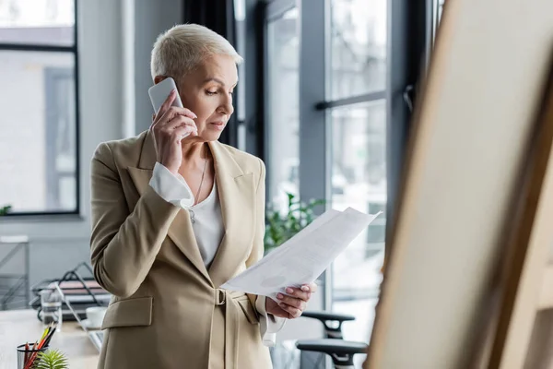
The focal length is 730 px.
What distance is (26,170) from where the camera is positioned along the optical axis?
20.7 ft

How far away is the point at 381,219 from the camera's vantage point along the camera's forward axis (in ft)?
10.9

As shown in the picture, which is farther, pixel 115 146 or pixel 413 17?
pixel 413 17

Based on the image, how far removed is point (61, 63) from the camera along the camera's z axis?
640cm

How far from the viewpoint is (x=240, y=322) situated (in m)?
1.46

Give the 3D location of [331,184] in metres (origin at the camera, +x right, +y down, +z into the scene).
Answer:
(0.31, 0.00, 4.08)

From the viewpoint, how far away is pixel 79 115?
6324mm

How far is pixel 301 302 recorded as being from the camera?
55.9 inches

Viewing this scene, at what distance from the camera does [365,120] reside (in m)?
3.49

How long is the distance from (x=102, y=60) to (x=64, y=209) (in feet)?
4.43

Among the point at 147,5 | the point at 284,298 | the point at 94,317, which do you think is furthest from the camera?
the point at 147,5

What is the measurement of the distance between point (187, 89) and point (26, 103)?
208 inches

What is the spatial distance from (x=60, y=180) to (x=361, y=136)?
3724mm

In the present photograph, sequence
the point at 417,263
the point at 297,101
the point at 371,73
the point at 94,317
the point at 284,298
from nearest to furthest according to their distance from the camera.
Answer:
1. the point at 417,263
2. the point at 284,298
3. the point at 94,317
4. the point at 371,73
5. the point at 297,101

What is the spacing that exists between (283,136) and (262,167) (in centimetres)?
313

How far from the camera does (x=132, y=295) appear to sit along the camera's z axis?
1.40m

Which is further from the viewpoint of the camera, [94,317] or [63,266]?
[63,266]

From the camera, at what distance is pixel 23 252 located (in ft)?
19.8

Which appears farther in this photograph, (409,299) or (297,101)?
(297,101)

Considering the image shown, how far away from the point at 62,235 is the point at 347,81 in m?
3.42

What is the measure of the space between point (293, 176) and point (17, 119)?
9.69ft

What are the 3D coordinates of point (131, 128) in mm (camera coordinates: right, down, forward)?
(-1139, -438, 5750)

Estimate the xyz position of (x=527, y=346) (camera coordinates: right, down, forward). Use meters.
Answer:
(0.20, 0.13, 0.59)
